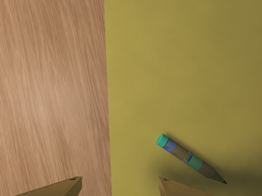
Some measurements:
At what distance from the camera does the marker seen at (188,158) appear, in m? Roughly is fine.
Roughly 0.19 m from the viewpoint.
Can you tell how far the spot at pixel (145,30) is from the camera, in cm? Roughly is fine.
Roughly 22 cm from the viewpoint.
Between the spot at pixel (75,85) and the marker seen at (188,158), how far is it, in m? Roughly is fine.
Straight line: 0.16 m.
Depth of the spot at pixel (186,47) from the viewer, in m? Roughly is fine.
About 0.21 m from the camera.
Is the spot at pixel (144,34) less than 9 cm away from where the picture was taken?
no
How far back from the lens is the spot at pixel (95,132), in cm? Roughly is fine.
Depth: 21 cm.
